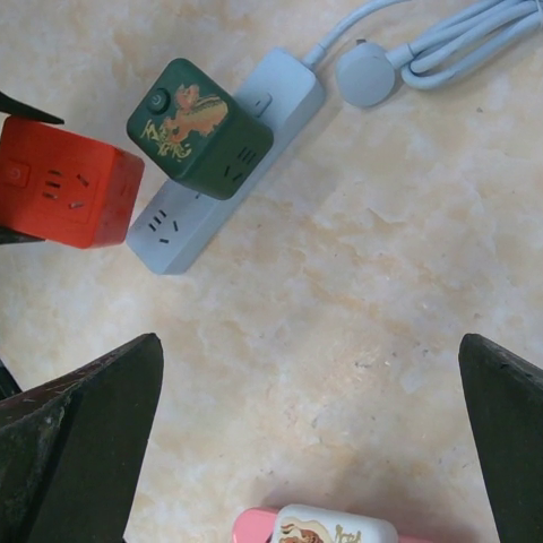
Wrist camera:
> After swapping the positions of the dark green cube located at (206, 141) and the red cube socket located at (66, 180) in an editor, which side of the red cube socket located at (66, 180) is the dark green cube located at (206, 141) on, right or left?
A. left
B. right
A.
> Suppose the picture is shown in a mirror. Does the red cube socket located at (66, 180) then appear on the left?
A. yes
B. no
B.
